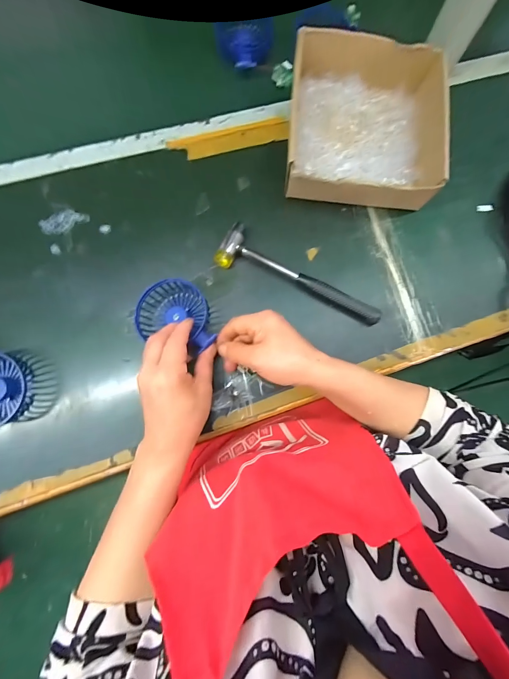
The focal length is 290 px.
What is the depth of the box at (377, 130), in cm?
40.4
